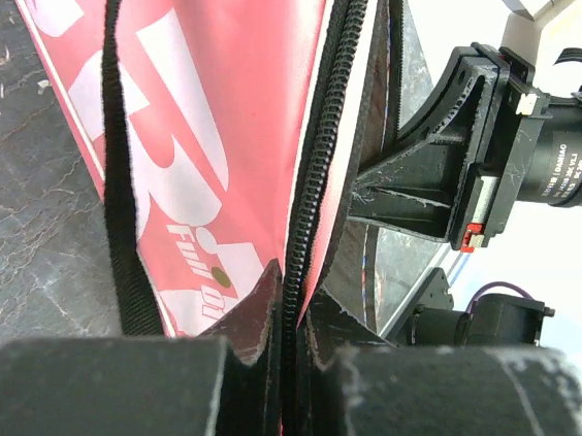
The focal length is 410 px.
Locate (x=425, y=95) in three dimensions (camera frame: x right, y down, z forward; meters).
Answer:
(0.195, -0.178, 0.580)

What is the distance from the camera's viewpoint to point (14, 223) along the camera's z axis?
0.753ft

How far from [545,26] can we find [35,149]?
10.69 inches

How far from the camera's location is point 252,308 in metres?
0.097

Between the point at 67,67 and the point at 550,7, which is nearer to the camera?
the point at 550,7

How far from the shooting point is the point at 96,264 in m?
0.259

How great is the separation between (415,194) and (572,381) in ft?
0.680

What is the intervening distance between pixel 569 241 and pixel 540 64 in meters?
0.608

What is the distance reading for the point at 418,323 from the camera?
0.501 meters

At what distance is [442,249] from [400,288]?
121mm

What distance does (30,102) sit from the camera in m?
0.238

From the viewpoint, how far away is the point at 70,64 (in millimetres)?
239

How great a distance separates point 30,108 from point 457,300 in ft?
1.887

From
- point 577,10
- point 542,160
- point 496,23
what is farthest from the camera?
point 496,23

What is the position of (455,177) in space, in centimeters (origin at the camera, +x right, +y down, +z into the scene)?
(9.0, -2.2, 21.9)

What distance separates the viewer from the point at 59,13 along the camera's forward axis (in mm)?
232

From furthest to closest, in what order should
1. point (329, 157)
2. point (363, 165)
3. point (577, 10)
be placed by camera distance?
point (363, 165)
point (577, 10)
point (329, 157)

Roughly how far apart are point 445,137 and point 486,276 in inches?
22.05

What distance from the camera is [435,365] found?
0.111 feet

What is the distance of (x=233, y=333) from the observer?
3.21 inches

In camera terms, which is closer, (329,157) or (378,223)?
(329,157)

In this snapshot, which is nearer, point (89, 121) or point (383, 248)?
point (89, 121)

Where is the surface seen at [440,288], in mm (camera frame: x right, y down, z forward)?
(205, 96, 551)
